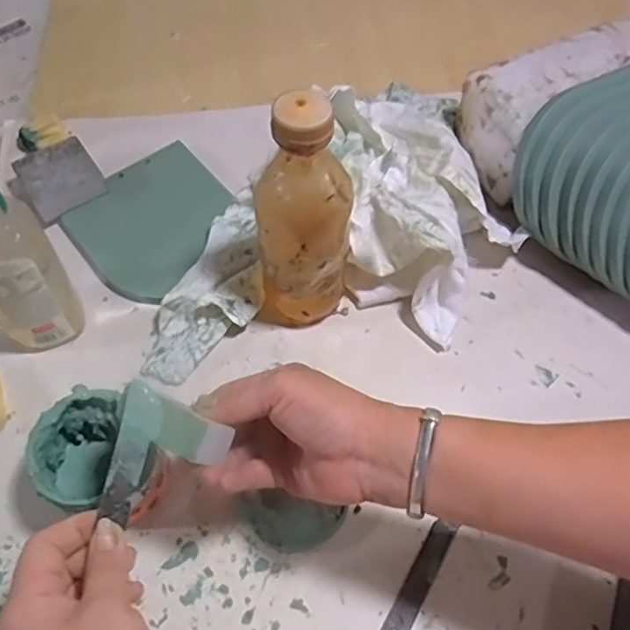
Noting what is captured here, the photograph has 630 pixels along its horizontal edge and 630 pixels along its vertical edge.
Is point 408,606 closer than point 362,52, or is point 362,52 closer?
point 408,606

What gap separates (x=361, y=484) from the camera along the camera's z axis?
1.079 ft

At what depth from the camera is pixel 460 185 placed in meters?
0.531

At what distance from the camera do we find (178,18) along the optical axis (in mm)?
785

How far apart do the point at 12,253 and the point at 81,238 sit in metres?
0.147

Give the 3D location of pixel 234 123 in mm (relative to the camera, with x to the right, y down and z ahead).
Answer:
(-86, -206, 647)

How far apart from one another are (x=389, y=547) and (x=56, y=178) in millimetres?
444

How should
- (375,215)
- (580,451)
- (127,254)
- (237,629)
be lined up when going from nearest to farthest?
(580,451) < (237,629) < (375,215) < (127,254)

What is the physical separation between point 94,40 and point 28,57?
90 millimetres

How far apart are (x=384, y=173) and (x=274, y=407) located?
0.908 ft

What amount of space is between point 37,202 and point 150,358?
0.646ft

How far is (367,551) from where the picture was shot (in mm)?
434

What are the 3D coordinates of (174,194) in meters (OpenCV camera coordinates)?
(-0.141, -0.121, 0.605)

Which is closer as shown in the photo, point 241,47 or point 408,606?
point 408,606

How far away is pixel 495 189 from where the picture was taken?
0.592 metres

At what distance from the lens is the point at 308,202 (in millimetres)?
410

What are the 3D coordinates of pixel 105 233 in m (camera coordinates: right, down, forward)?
(-0.201, -0.078, 0.576)

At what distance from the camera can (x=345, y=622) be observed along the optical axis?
415 millimetres

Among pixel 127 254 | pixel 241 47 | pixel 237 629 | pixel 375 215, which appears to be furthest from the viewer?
pixel 241 47

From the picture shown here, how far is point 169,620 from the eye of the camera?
41.4 centimetres

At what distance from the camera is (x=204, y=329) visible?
0.505 metres

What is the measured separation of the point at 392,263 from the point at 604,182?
182mm

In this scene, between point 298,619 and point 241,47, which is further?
point 241,47
